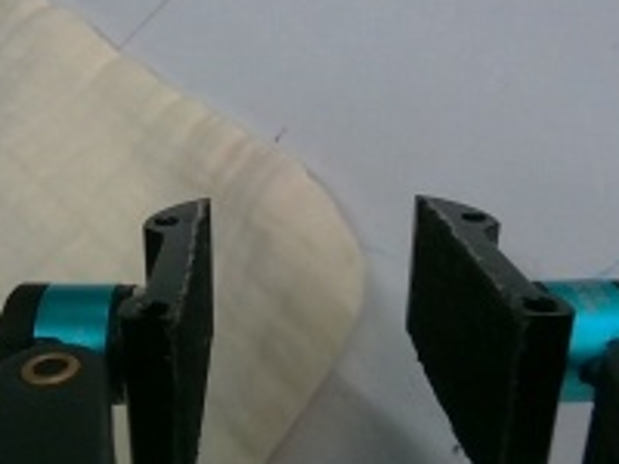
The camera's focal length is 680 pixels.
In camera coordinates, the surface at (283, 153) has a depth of 5.8 inches.
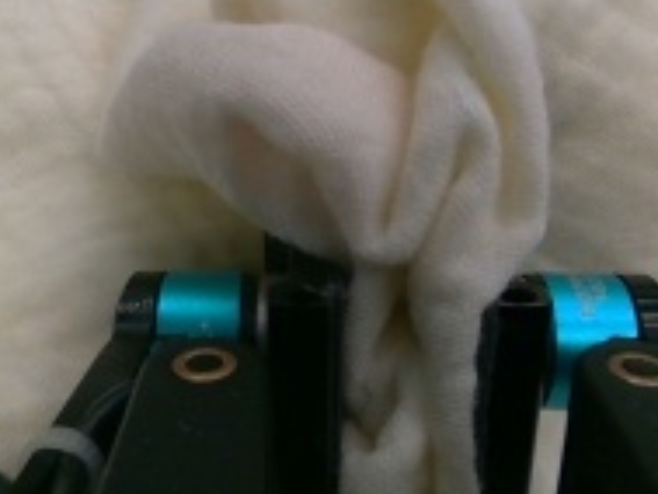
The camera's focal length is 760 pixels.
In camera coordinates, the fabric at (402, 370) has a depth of 3.4 inches.
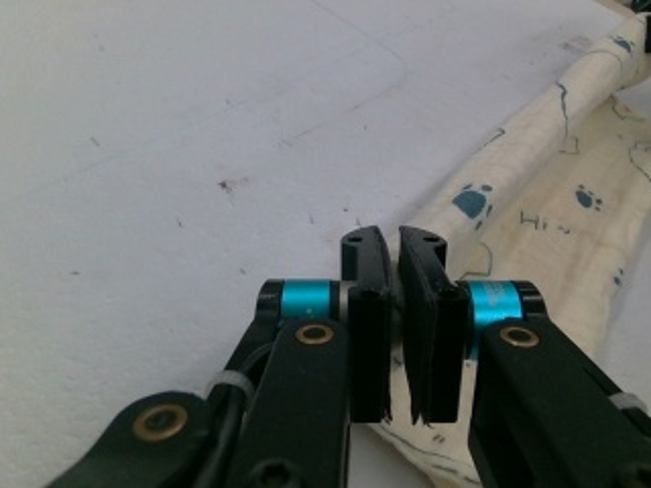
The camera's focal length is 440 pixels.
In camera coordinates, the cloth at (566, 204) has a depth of 8.7 inches.
